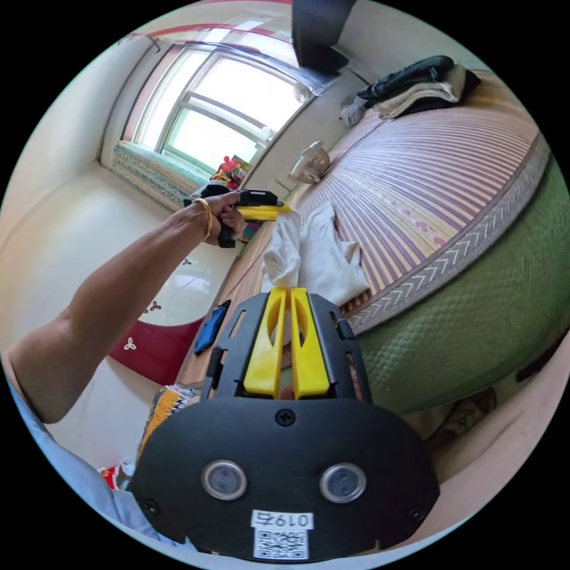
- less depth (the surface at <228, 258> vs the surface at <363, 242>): surface at <363, 242>
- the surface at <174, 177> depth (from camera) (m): 2.16
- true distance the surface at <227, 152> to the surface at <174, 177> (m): 1.03
